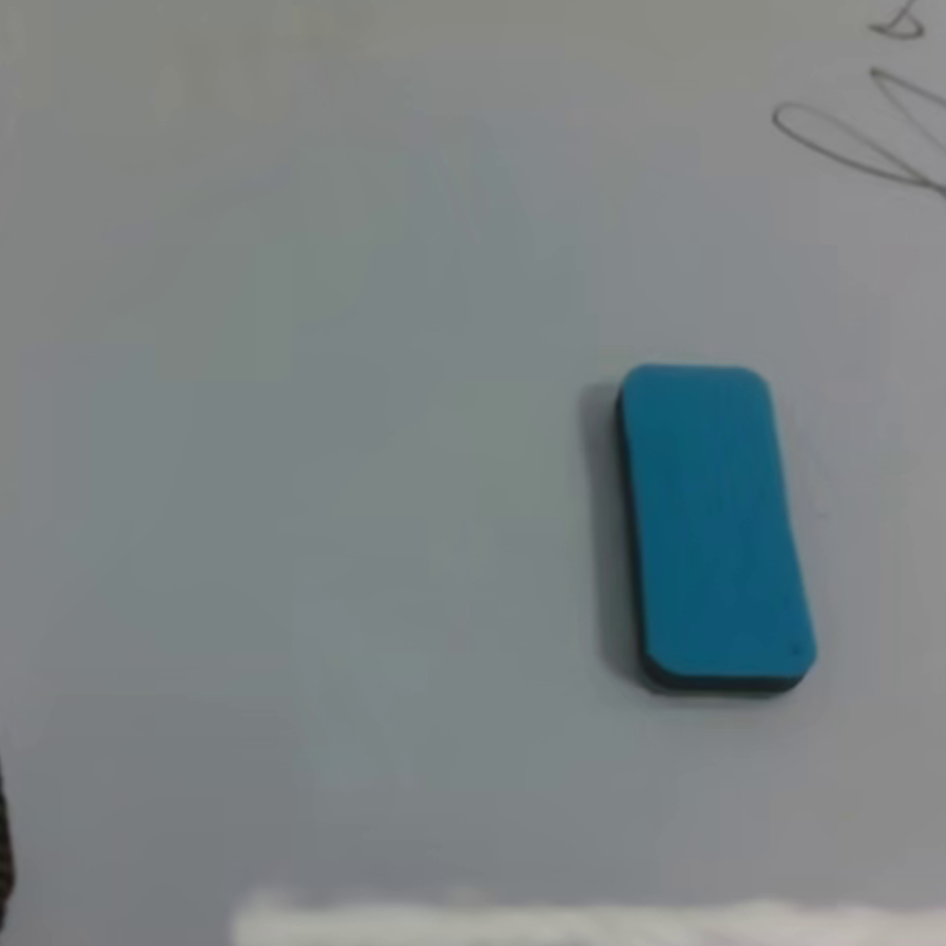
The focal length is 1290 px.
Grasp planning: width of the eraser? I need it in cm. Round it. Digits only.
5
The eraser — depth? I need it in cm. Round it. Digits only.
39
The whiteboard at column 303, row 261 from the eraser at column 723, row 616, distance? I need it in cm. Round it. Digits only.
20
